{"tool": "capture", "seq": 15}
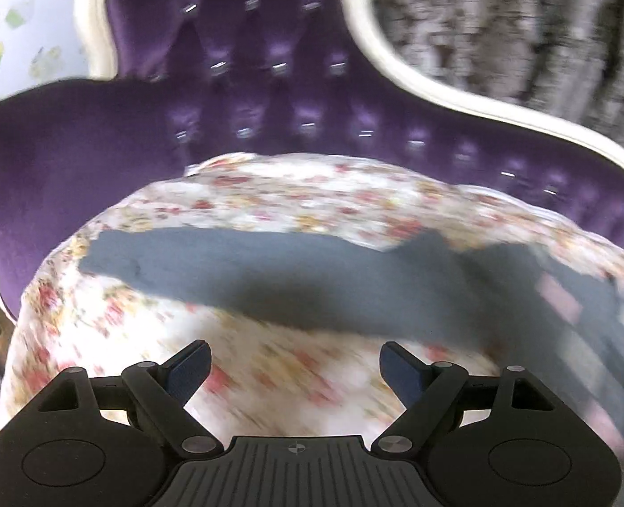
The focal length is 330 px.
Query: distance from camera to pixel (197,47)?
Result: Around 42.7 cm
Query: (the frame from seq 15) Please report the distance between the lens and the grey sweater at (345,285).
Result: Around 29.0 cm
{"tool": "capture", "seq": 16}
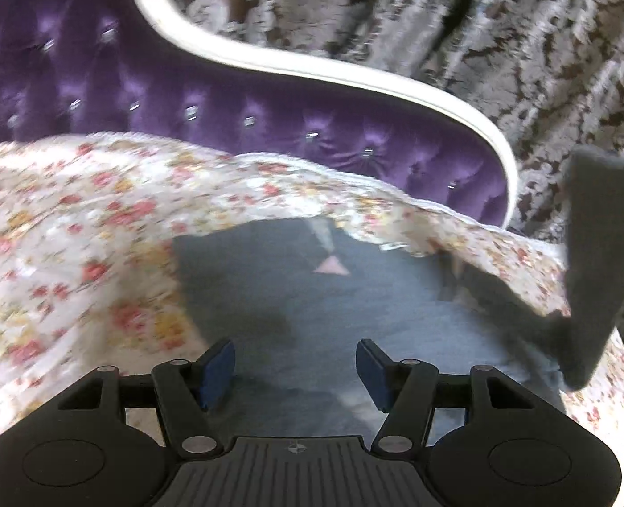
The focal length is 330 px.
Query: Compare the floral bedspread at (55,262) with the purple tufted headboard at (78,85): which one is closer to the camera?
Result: The floral bedspread
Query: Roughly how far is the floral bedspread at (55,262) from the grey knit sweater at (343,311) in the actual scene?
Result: Around 24.7 cm
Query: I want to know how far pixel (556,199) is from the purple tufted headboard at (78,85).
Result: Around 100.0 cm
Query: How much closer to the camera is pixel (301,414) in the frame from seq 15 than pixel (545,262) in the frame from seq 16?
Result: 39.0 cm
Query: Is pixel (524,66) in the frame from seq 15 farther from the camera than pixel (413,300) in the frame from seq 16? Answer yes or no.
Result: Yes
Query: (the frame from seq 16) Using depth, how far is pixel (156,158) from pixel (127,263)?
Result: Around 17.8 cm
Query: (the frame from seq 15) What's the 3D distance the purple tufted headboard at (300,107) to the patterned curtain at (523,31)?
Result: Around 44.0 cm
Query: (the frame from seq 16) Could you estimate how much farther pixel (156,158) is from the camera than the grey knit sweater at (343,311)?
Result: Around 7.9 cm
